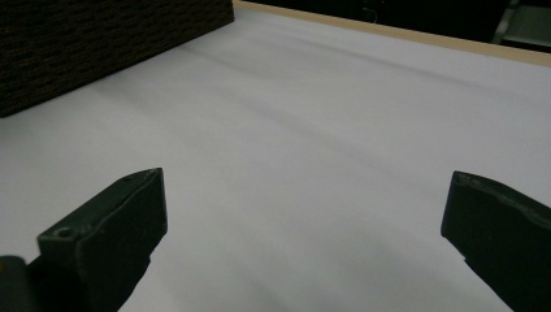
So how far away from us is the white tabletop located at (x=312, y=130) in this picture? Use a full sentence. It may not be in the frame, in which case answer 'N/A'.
From the lens, the white tabletop located at (x=312, y=130) is about 267 millimetres away.
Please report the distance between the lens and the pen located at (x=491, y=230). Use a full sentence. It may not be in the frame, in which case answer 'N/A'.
N/A
